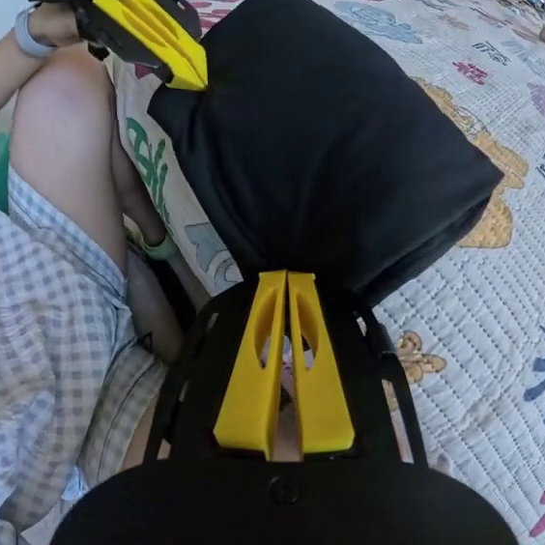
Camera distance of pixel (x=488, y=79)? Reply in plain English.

Estimated at 22.3 cm.

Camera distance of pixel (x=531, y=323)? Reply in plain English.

Estimated at 13.6 cm.

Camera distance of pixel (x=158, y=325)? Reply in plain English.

Estimated at 50.1 cm.

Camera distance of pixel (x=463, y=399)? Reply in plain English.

Estimated at 13.0 cm.

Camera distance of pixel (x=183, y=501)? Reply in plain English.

Estimated at 4.1 cm.

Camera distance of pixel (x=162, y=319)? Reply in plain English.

Estimated at 51.3 cm.

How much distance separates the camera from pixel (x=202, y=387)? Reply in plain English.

Its depth is about 7.0 cm.

